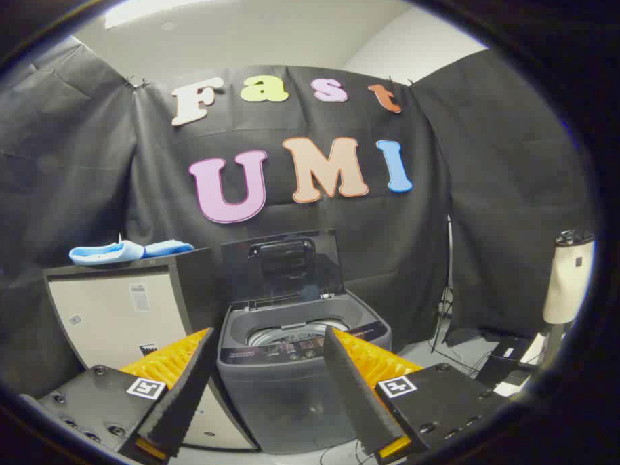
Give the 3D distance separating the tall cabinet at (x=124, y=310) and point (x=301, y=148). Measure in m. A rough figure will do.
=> ~0.85 m
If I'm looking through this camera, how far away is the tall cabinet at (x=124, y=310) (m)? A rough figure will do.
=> ~0.27 m
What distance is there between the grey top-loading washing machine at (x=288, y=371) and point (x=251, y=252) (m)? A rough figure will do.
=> ~0.38 m
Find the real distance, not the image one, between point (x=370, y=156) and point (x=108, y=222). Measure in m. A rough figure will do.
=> ~1.11 m
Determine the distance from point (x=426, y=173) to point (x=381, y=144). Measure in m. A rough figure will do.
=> ~0.29 m
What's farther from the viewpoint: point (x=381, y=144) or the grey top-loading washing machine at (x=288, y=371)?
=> Point (x=381, y=144)
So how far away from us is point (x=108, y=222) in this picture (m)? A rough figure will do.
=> ~0.54 m
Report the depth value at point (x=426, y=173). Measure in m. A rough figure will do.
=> ~1.00 m
